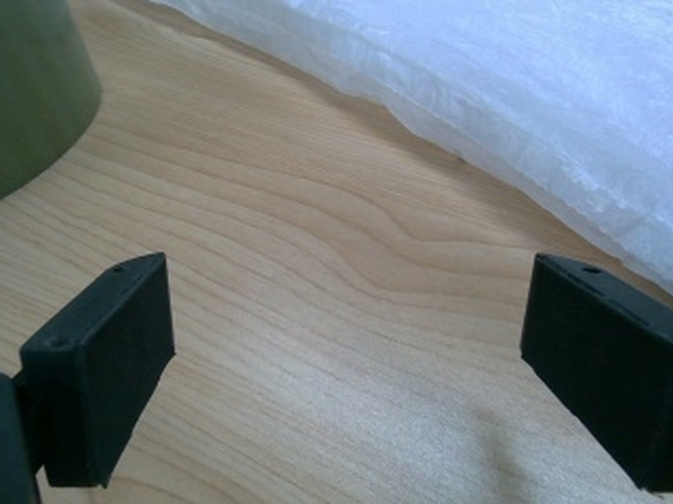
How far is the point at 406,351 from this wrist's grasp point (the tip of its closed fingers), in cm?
4.3

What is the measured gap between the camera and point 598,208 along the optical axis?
14.9 cm

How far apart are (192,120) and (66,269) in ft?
0.33

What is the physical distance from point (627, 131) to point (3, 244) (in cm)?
26.5

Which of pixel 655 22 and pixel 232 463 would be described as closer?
pixel 232 463

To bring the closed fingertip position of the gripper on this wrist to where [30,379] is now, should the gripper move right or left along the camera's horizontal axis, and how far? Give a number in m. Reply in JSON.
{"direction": "left", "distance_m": 0.044}

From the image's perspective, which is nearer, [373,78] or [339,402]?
[339,402]

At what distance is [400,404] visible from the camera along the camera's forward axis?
0.13 m

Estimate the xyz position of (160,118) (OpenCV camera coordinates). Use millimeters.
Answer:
(-93, -71, 236)

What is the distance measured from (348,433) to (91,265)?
120 millimetres

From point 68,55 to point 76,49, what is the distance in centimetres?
1.0

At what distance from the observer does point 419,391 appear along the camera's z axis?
13.4 cm

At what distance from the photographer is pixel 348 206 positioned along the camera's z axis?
18.2 cm

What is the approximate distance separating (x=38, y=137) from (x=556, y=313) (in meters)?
0.23

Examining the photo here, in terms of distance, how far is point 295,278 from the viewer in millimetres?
163

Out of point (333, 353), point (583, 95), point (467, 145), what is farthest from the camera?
point (583, 95)

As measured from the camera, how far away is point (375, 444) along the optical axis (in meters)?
0.13

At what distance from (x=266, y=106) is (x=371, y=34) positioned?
64mm

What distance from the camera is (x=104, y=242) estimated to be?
18.3cm

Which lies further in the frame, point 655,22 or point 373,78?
point 655,22

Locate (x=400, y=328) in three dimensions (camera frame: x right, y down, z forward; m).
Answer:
(0.020, 0.024, 0.147)

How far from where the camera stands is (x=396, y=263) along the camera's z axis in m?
0.16

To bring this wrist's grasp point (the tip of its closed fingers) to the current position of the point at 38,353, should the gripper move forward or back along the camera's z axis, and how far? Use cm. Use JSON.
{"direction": "back", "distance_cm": 5.2}

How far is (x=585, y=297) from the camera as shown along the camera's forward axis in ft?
0.27

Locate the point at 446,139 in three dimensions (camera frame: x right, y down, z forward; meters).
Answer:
(0.044, -0.045, 0.185)

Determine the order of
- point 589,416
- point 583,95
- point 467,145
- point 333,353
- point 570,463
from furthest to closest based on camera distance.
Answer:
point 583,95 → point 467,145 → point 333,353 → point 570,463 → point 589,416

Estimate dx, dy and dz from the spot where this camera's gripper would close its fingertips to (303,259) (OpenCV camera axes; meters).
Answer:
(-0.013, -0.004, 0.055)
